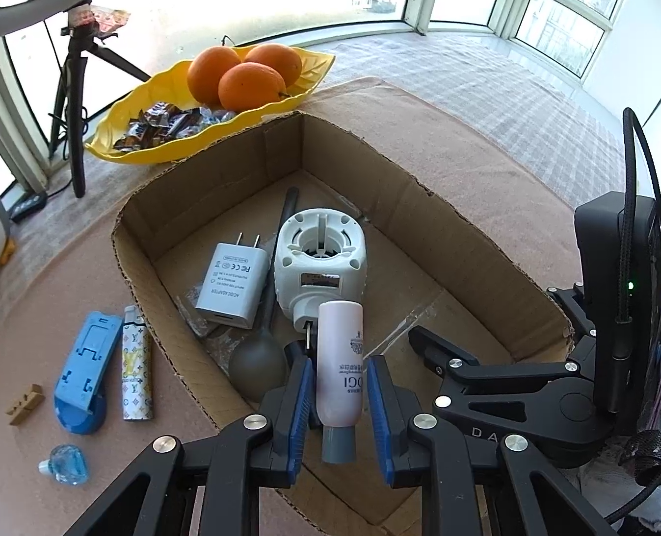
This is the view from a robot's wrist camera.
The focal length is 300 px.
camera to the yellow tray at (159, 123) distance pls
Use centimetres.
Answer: 25.7
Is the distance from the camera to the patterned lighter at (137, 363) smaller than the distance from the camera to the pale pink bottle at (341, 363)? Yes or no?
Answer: no
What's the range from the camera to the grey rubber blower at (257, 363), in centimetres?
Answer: 17.0
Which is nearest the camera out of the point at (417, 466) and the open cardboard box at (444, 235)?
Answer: point at (417, 466)
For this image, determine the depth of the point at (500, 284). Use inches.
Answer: 6.7
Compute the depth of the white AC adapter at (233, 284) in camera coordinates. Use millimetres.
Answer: 171
